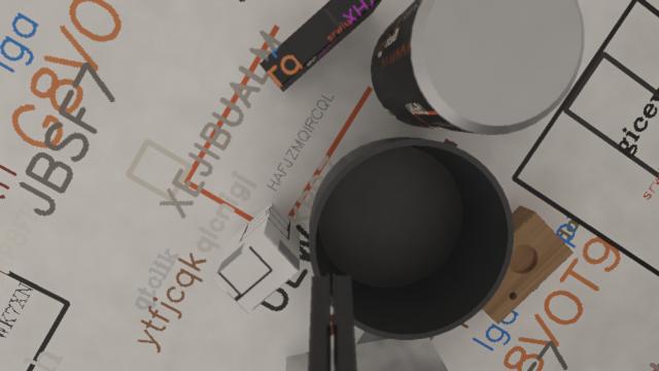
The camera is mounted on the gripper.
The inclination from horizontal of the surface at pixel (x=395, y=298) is 84 degrees.
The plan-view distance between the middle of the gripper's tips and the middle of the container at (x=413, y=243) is 5 centimetres.
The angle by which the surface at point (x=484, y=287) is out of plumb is 1 degree.
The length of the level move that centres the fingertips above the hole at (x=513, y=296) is 15 centimetres.
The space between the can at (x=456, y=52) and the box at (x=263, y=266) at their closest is 10 centimetres.
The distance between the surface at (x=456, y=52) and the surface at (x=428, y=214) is 14 centimetres.
